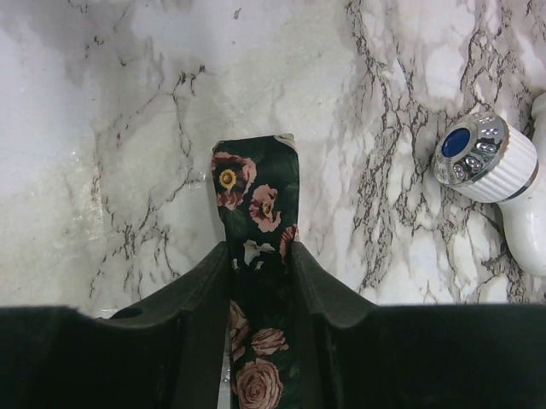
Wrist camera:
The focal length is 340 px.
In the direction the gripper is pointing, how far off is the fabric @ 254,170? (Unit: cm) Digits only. 1.7
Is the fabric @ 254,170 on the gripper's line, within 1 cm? No
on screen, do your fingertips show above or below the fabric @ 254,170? Below
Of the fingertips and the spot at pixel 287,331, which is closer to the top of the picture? The fingertips
